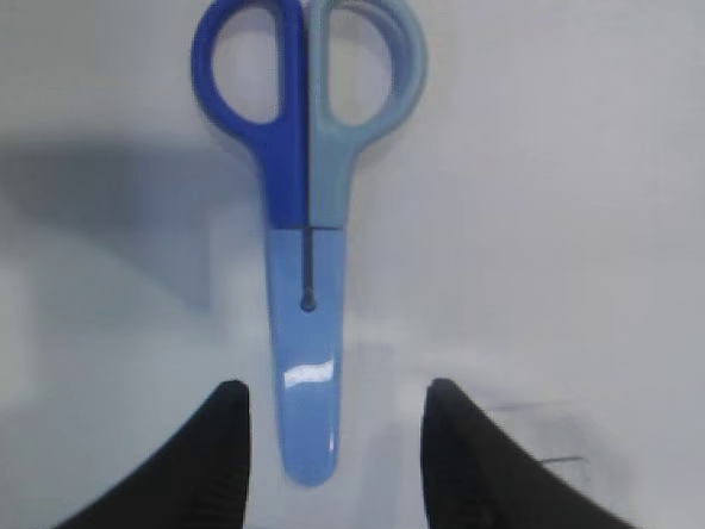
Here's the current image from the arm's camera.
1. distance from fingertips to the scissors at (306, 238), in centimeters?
4.3
